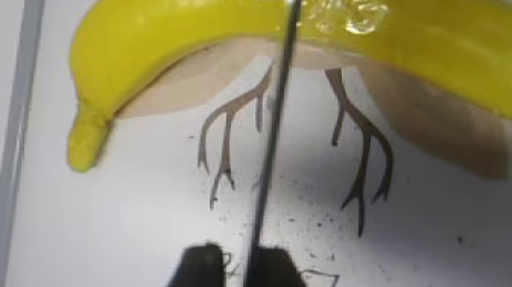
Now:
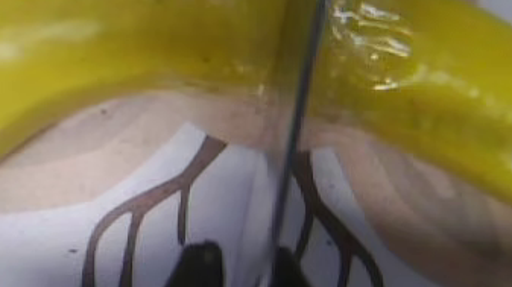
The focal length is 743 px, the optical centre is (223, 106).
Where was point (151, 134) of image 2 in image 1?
[237, 62]
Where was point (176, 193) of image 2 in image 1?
[254, 99]
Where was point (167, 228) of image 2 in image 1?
[249, 121]
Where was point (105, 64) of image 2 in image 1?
[200, 24]
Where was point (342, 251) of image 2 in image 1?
[364, 133]
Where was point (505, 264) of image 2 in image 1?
[477, 140]
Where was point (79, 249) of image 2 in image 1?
[195, 136]
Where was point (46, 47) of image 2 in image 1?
[166, 16]
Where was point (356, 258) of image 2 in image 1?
[374, 137]
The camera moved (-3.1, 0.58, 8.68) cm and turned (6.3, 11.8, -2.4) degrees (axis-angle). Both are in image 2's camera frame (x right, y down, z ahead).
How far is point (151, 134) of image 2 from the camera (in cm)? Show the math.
Match in image 1: (237, 62)
Lens distortion: small
Corrected for the turn = (237, 62) rotated by (-6.3, -11.8, 2.4) degrees = (82, 141)
Parallax in x = 82 - 151 = -69 px
Pixels from centre = 82 - 223 = -141 px
Depth = (focal length × move right - pixels from centre × move ahead) / parallax = (743 × (-3.1) - (-141) × 8.68) / (-69) = (-2303.3 - (-1223.88)) / (-69) = -1079.42 / (-69) = 15.6 cm
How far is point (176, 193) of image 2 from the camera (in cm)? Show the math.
Match in image 1: (254, 99)
Lens distortion: small
Corrected for the turn = (254, 99) rotated by (-6.3, -11.8, 2.4) degrees = (98, 180)
Parallax in x = 98 - 176 = -78 px
Pixels from centre = 98 - 223 = -125 px
Depth = (focal length × move right - pixels from centre × move ahead) / parallax = (743 × (-3.1) - (-125) × 8.68) / (-78) = (-2303.3 - (-1085)) / (-78) = -1218.3 / (-78) = 15.6 cm
